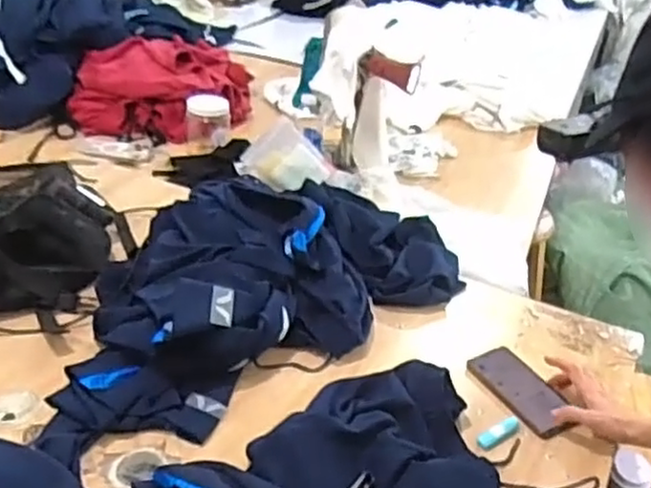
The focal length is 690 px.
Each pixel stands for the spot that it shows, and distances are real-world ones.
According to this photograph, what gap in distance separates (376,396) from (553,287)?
127.4cm

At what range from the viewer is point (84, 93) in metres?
1.711

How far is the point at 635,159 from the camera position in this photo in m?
0.546

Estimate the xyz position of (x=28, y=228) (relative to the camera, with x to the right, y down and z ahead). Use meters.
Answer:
(-0.454, -0.022, 1.112)

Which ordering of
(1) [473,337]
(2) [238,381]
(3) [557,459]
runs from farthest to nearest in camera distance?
(1) [473,337] > (2) [238,381] > (3) [557,459]

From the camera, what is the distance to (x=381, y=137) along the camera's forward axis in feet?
4.754

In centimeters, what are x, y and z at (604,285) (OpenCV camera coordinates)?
(81.0, 11.8, 194.8)

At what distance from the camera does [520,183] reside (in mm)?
1667

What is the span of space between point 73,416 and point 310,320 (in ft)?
1.107

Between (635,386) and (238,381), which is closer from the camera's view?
(238,381)

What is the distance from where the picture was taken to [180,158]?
161.5cm

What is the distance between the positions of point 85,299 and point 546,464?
703mm

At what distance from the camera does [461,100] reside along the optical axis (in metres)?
1.973

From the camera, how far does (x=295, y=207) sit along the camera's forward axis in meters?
1.058

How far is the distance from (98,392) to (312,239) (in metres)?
0.366

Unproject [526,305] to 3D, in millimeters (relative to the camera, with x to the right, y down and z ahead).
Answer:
(337, 102, 1135)

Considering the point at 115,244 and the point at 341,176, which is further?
the point at 341,176

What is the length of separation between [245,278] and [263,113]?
3.447ft

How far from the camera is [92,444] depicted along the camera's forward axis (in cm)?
83.1

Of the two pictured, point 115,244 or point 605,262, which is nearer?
point 115,244

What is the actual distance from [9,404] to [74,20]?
1146 millimetres

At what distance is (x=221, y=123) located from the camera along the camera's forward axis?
5.335 ft

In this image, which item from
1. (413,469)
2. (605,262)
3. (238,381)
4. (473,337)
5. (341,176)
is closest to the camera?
(413,469)
